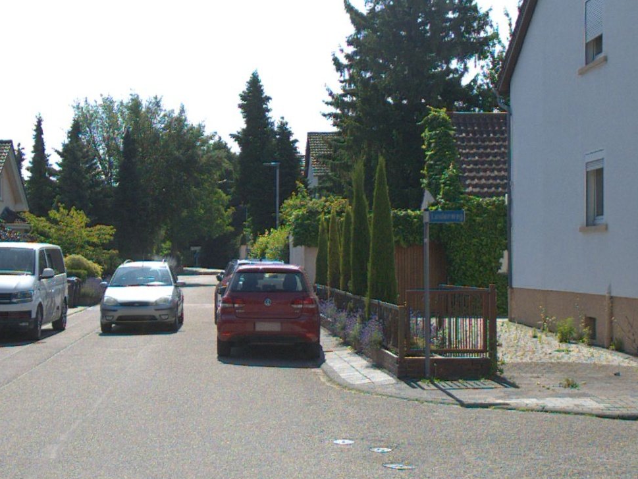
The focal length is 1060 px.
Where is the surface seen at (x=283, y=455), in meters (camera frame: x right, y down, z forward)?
(-0.29, 1.67, 8.58)

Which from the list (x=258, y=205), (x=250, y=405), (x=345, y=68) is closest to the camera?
(x=250, y=405)

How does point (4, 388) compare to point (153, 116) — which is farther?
point (153, 116)

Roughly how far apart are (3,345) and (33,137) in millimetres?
40931

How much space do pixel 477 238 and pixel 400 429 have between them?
63.0 feet

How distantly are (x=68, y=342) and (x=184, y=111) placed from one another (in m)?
47.5

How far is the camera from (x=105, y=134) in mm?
65616

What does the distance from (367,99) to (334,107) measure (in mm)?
1807

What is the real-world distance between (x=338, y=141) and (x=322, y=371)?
49554 millimetres

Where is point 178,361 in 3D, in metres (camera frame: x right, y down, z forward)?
(-2.19, 1.81, 16.45)

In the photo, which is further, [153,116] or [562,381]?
[153,116]

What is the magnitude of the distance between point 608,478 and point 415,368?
6.49 metres

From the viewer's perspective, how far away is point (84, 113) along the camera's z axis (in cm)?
6645

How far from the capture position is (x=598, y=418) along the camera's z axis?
1093 cm

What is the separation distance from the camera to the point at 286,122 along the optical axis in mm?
68632

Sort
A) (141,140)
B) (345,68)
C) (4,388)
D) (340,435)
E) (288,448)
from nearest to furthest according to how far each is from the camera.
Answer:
(288,448), (340,435), (4,388), (345,68), (141,140)

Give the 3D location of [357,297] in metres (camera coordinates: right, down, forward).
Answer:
(0.69, 0.99, 19.11)

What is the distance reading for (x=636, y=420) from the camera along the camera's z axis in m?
11.0

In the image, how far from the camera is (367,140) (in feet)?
180

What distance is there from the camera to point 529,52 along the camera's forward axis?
22.9 meters

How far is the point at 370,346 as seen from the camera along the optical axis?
53.5 feet

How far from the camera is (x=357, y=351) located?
18137 mm

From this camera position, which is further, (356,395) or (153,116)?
(153,116)
